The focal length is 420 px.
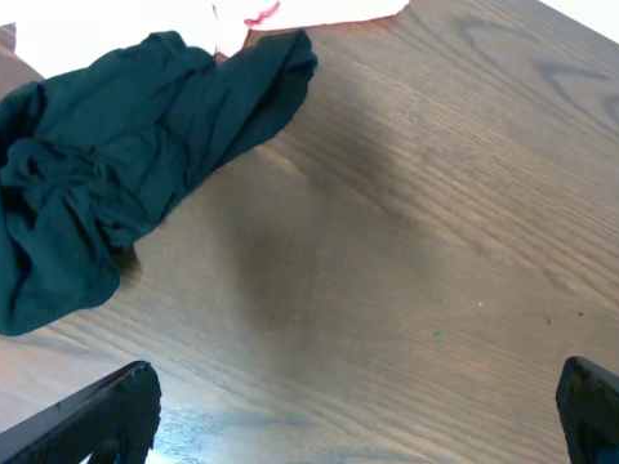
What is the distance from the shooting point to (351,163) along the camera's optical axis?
37.9 centimetres

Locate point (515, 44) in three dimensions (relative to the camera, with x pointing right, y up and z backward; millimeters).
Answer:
(237, 216, -459)

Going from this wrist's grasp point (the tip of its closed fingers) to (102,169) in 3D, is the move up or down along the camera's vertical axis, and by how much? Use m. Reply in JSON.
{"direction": "up", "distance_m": 0.075}

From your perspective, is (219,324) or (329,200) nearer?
(219,324)

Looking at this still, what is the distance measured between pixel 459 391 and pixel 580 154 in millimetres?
296

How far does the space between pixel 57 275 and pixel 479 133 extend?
379 mm

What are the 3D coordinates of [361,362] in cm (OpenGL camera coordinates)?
(4.2, -10.4, -33.2)

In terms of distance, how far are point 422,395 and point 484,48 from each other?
371mm

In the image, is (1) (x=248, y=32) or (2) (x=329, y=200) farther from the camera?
(1) (x=248, y=32)

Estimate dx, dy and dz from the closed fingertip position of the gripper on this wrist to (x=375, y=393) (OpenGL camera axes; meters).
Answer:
(0.045, -0.094, -0.232)

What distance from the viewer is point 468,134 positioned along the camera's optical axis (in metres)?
0.413

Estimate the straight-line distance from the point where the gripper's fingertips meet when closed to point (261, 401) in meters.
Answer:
0.240

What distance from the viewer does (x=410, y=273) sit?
36.0 centimetres

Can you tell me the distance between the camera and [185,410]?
303 millimetres

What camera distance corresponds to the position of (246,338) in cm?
32.3

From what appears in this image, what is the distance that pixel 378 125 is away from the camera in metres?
0.395

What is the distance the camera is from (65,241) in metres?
0.257

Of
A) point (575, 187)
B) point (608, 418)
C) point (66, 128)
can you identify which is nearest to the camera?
point (608, 418)

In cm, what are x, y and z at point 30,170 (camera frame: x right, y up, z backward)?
(-16.6, 3.7, -26.7)

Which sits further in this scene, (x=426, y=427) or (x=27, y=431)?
(x=426, y=427)

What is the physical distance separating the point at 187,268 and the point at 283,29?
9.62 inches

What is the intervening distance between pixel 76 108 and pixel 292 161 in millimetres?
160

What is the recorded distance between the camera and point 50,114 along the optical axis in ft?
0.975

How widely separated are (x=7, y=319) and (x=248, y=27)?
11.58 inches

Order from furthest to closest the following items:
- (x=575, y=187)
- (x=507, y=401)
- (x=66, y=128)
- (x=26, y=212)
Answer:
(x=575, y=187) > (x=507, y=401) > (x=66, y=128) > (x=26, y=212)

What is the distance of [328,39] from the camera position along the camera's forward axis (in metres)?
0.412

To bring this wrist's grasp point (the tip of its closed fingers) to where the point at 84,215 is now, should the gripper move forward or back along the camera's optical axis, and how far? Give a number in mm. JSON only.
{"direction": "forward", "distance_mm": 176}
